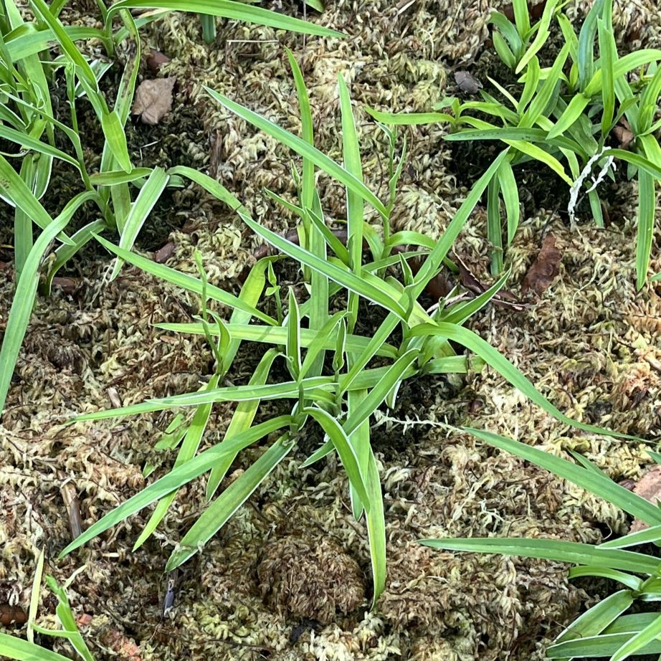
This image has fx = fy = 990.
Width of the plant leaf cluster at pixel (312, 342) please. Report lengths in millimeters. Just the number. 245
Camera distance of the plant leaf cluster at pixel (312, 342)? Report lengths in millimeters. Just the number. 434
